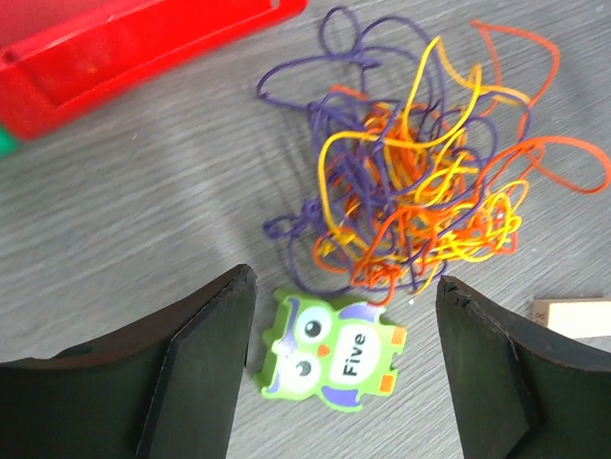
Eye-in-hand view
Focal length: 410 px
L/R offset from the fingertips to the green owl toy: left: 0.7 cm
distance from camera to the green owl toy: 19.7 cm
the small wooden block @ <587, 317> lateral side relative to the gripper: right
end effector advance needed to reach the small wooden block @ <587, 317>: 5.1 cm
